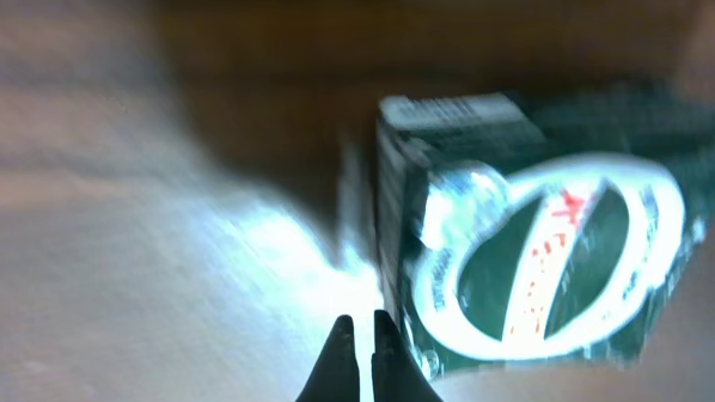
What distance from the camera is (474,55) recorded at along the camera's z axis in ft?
0.26

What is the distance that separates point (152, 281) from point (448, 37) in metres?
0.09

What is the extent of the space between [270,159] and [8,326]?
3.52 inches

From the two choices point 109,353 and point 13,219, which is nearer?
point 13,219

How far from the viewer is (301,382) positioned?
13.1 centimetres

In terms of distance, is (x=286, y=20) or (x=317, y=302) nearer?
(x=286, y=20)

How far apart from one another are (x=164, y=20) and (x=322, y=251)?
61 millimetres

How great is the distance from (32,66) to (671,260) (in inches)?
5.15

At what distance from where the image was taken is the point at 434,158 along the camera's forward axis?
68 millimetres

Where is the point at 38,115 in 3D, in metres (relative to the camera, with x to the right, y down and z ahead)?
(-0.063, -0.017, 0.075)

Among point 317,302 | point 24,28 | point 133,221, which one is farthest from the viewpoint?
point 317,302

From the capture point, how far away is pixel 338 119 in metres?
0.08

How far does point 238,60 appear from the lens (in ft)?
0.24

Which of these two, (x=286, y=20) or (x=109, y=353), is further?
(x=109, y=353)

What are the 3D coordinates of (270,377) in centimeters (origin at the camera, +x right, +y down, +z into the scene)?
(-2.9, 5.9, 12.8)

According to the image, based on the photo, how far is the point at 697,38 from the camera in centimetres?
8.1

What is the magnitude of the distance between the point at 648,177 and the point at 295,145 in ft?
0.23

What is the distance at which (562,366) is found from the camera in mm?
143

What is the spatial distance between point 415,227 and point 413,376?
0.082 feet

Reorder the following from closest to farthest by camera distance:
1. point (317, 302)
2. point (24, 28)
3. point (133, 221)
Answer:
point (24, 28), point (133, 221), point (317, 302)

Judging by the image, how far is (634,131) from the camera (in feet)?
0.24

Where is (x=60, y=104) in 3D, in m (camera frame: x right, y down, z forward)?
(-0.058, -0.019, 0.074)

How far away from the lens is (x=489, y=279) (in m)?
0.08
